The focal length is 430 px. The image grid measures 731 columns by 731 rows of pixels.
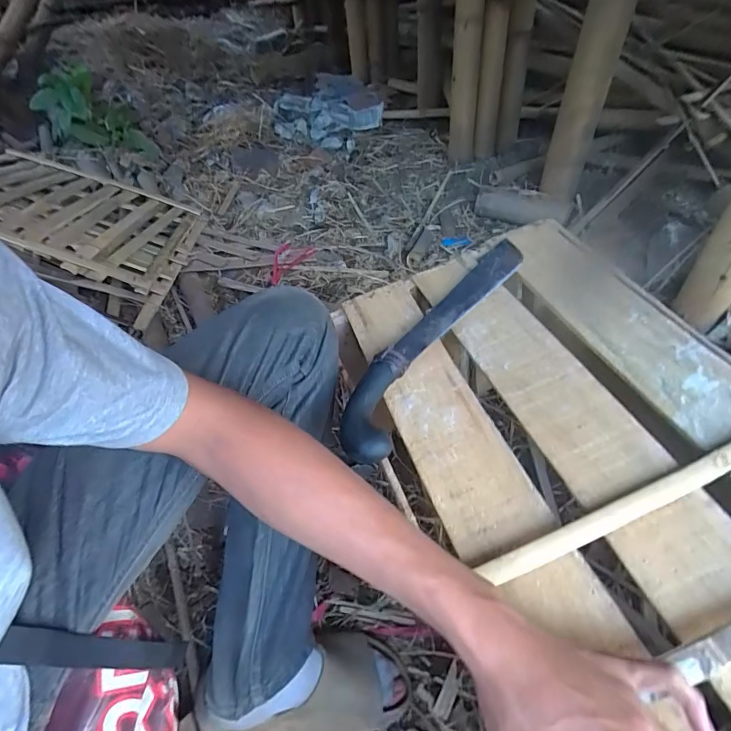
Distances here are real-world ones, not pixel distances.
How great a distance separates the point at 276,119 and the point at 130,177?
2.163ft

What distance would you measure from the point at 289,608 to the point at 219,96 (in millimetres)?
2134

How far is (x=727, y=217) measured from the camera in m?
0.78

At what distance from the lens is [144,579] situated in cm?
67.0

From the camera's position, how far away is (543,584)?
0.34m

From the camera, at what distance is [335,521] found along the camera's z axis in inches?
11.90

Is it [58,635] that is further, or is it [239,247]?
[239,247]

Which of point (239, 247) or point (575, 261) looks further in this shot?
point (239, 247)

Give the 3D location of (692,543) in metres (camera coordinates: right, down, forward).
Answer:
(0.255, 0.139, 0.336)

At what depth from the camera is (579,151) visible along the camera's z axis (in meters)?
1.10

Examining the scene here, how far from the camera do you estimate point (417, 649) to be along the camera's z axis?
1.944 ft

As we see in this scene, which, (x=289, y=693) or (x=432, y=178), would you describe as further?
(x=432, y=178)

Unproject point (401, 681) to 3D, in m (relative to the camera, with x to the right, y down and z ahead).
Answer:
(0.047, 0.417, 0.566)

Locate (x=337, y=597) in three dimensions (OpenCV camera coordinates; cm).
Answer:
(-4.1, 34.6, 64.2)

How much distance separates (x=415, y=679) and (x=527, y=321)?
497 mm

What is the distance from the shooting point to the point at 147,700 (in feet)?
1.36

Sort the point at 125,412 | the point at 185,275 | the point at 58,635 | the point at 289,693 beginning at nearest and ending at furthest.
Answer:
the point at 125,412
the point at 58,635
the point at 289,693
the point at 185,275

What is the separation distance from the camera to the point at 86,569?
14.40 inches

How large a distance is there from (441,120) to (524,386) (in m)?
1.45

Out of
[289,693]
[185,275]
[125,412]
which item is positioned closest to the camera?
[125,412]

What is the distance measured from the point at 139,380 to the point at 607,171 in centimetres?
146.4

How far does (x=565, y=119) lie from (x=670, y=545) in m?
1.12

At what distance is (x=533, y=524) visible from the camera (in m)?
0.37
